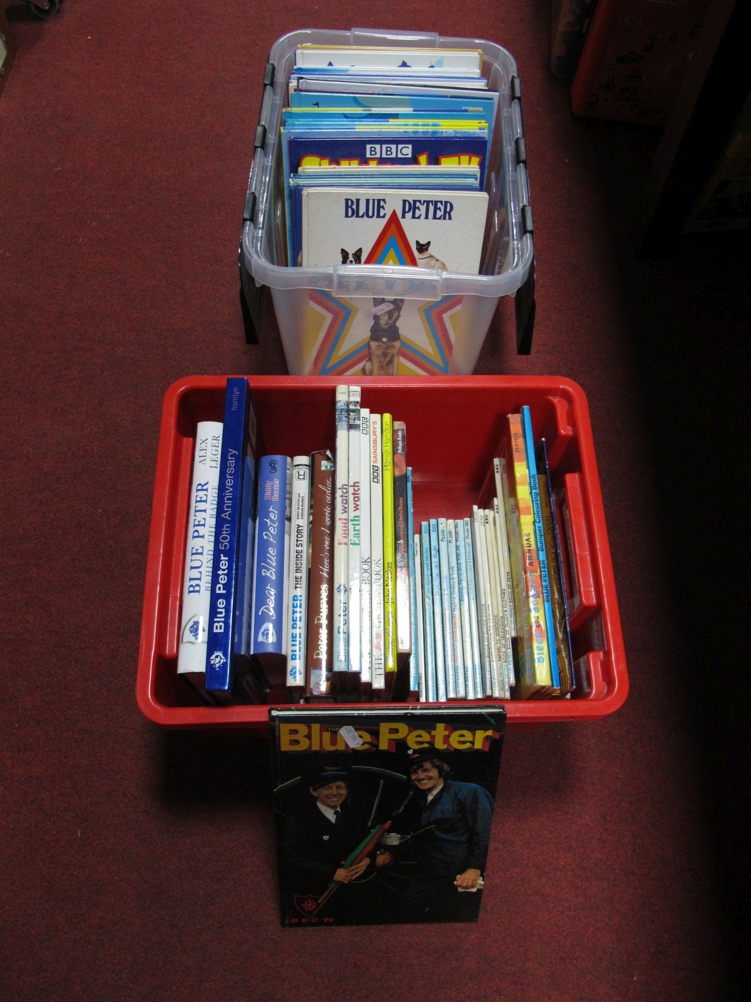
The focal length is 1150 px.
Operator: Length of the blue magazine with white lettering at x=233, y=553 (longest side) in centimeters? Round it. Leave out the unit.
Robot: 29
Operator: Please tell me how long the white book cover at x=340, y=529 is. [centimeters] Round it. Leave out the unit.
Robot: 27
Operator: Tell me how far into the scene the white book cover at x=340, y=529 sits, measured from the camera. [centimeters] Round it. Leave out the unit.
Robot: 108
Operator: Does the width of the clear plastic storage box at x=353, y=288 exceed 63 cm? Return a boolean.
Robot: False
Operator: How much is the distance from the paperback book at x=383, y=813 to the white book cover at x=340, y=529 in centimeters? Round it. Leave out the unit.
Robot: 27
